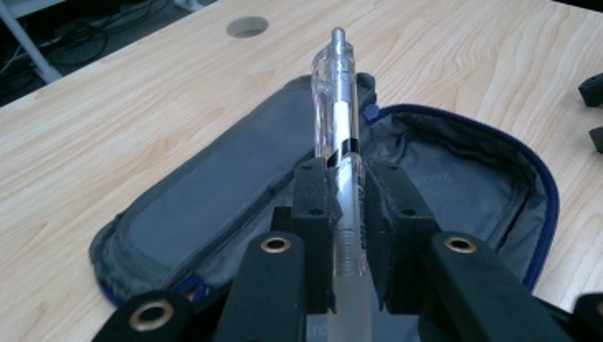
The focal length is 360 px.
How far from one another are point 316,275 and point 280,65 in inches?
12.33

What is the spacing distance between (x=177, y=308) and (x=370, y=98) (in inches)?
8.67

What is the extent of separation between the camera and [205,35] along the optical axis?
0.415m

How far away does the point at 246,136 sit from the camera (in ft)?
0.893

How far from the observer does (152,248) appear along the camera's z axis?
8.23 inches

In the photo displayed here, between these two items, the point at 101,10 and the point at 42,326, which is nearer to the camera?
the point at 42,326

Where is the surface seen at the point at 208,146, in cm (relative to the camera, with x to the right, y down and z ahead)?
(-7.2, -1.9, 28.0)

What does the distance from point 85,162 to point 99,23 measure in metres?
1.826

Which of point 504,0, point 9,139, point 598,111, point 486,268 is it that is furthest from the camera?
point 504,0

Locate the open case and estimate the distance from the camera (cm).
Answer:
(465,164), 24.6 cm

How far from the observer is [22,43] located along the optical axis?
4.351 ft

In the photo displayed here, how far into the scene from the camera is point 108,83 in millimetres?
369

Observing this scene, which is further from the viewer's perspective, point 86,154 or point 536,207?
point 86,154

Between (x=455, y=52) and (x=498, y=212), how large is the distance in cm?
20.5

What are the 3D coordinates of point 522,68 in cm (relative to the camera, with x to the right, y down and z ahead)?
(20.9, -9.7, 33.0)

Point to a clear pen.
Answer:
(336, 111)

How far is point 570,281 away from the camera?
20.3 cm

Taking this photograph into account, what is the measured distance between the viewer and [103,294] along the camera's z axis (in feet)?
0.733

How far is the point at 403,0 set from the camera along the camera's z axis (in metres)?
0.430
